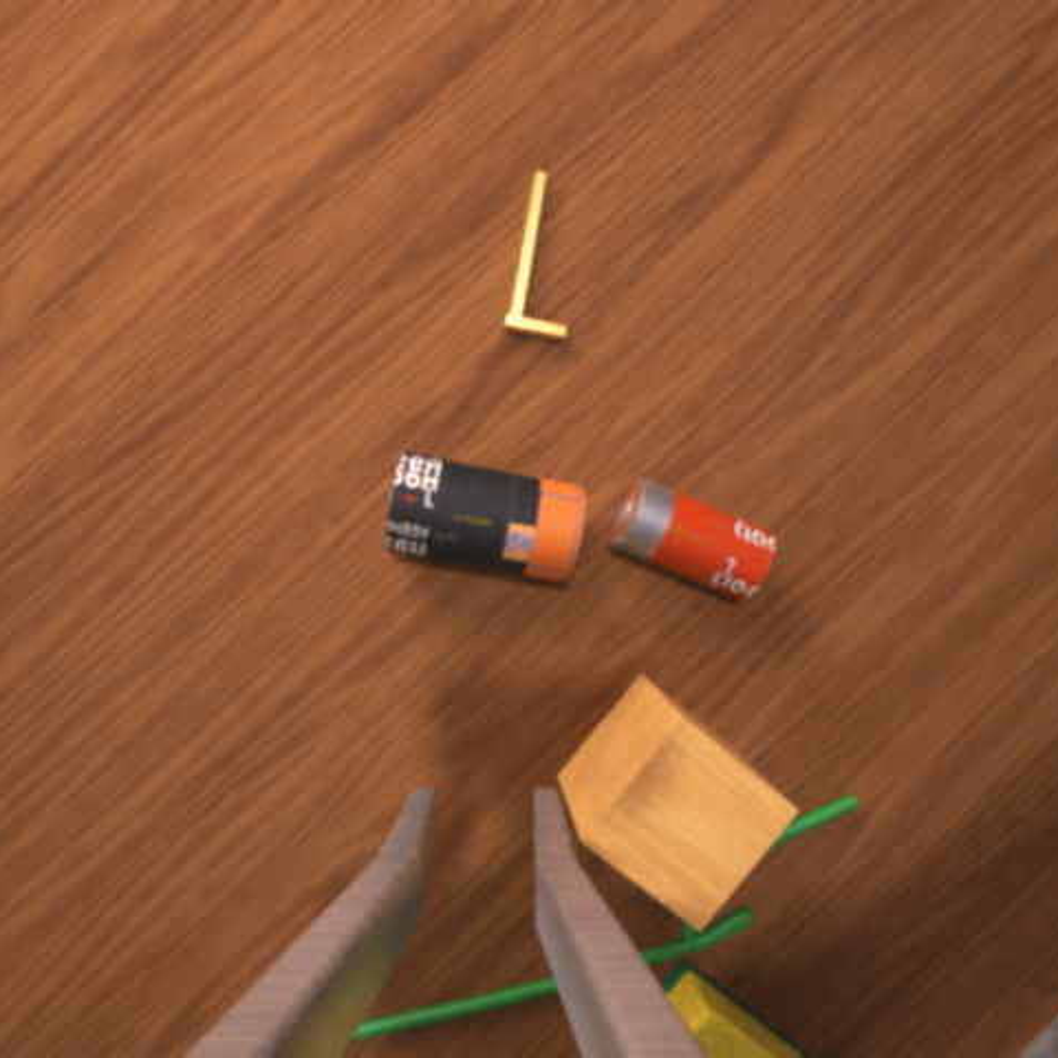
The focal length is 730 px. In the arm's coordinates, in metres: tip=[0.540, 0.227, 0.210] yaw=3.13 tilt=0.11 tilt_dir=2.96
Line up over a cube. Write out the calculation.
Cube: at (671, 803)
Where the gripper would land: (469, 676)
Gap right in the picture ≈ 0.059 m
Gap up in the picture ≈ -0.028 m
Picture right, in the arm's axes = (cos(yaw), sin(yaw)) = (cos(3.13), sin(3.13)) = (-1.000, 0.012)
Picture up, in the arm's axes = (-sin(yaw), cos(yaw)) = (-0.012, -1.000)
Move = gap right · picture right + gap up · picture up = 0.059 · (-1.000, 0.012) + (-0.028) · (-0.012, -1.000) = (-0.059, 0.029) m
New position = tip + move = (0.540, 0.227) + (-0.059, 0.029) = (0.481, 0.256) m
Distance to move = √((-0.059)² + 0.029²) = 0.066 m
Already lined up (within 0.02 m)? 0.066 ≥ 0.02, so no
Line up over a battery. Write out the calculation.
Battery: at (483, 519)
Where the gripper would land: (469, 676)
Gap right in the picture ≈ 0.004 m
Gap up in the picture ≈ 0.059 m
Picture right, in the arm's axes = (cos(yaw), sin(yaw)) = (cos(3.13), sin(3.13)) = (-1.000, 0.012)
Picture up, in the arm's axes = (-sin(yaw), cos(yaw)) = (-0.012, -1.000)
Move = gap right · picture right + gap up · picture up = 0.004 · (-1.000, 0.012) + 0.059 · (-0.012, -1.000) = (-0.005, -0.059) m
New position = tip + move = (0.540, 0.227) + (-0.005, -0.059) = (0.535, 0.168) m
Distance to move = √((-0.005)² + (-0.059)²) = 0.059 m
Already lined up (within 0.02 m)? 0.059 ≥ 0.02, so no
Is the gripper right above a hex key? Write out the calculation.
Hex key: at (525, 267)
Where the gripper would land: (469, 676)
Gap right in the picture ≈ 0.021 m
Gap up in the picture ≈ 0.143 m
Picture right, in the arm's axes = (cos(yaw), sin(yaw)) = (cos(3.13), sin(3.13)) = (-1.000, 0.012)
Picture up, in the arm's axes = (-sin(yaw), cos(yaw)) = (-0.012, -1.000)
Move = gap right · picture right + gap up · picture up = 0.021 · (-1.000, 0.012) + 0.143 · (-0.012, -1.000) = (-0.023, -0.143) m
New position = tip + move = (0.540, 0.227) + (-0.023, -0.143) = (0.517, 0.084) m
Distance to move = √((-0.023)² + (-0.143)²) = 0.145 m
Lined up (within 0.02 m)? 0.145 ≥ 0.02, so no
